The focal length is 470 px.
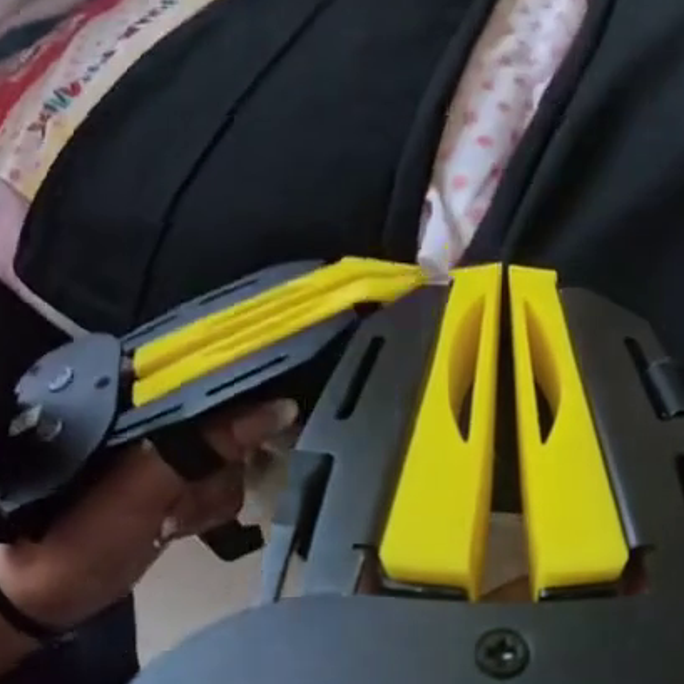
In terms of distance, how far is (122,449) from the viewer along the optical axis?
0.602 feet

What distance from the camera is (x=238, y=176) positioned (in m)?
0.255

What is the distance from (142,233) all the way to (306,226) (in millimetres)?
104

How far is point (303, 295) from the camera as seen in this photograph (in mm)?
206

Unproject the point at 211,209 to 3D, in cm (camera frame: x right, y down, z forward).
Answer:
(-7.4, -6.9, 25.3)

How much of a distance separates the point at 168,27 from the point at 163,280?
257 millimetres

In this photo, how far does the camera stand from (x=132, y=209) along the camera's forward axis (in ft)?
0.893

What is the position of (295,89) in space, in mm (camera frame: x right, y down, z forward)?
(-37, -153, 270)

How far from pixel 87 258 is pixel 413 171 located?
0.685 ft

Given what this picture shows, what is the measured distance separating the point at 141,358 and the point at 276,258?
81mm

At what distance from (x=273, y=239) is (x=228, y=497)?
12.5 cm

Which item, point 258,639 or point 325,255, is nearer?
point 258,639

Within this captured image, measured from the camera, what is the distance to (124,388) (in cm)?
19.5

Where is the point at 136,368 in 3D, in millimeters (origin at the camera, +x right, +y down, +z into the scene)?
(-90, 13, 201)

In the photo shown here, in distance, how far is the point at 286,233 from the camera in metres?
0.238

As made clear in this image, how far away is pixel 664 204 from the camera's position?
18.7cm

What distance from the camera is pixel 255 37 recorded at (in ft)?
0.995

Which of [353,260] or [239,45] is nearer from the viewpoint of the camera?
[353,260]

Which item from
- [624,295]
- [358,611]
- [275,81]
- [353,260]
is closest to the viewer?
[358,611]

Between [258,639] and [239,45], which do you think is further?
[239,45]

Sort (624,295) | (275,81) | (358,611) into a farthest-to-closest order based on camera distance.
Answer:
(275,81) → (624,295) → (358,611)

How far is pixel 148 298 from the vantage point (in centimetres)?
26.2

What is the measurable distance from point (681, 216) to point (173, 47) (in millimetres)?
377
